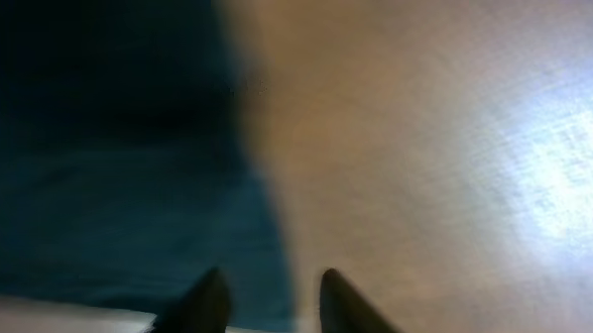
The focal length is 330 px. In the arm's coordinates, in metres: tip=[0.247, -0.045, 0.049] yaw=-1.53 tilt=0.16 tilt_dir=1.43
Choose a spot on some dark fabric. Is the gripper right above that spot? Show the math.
Dark fabric: at (110, 198)
Where the gripper would land: (294, 204)
Offset right in the image ≈ -0.096 m
Offset up in the image ≈ -0.005 m
Image right, in the arm's axes = (cos(yaw), sin(yaw)) = (cos(-1.53), sin(-1.53)) = (0.041, -0.999)
Image up, in the arm's axes = (-sin(yaw), cos(yaw)) = (0.999, 0.041)
Move = offset right × image right + offset up × image up = -0.096 × (0.041, -0.999) + (-0.005) × (0.999, 0.041) = (-0.009, 0.096) m
Target = tip + move = (0.247, -0.045) + (-0.009, 0.096) = (0.238, 0.051) m
Length of the move = √((-0.009)² + 0.096²) = 0.096 m
Lined up (within 0.02 m)? 0.096 ≥ 0.02, so no
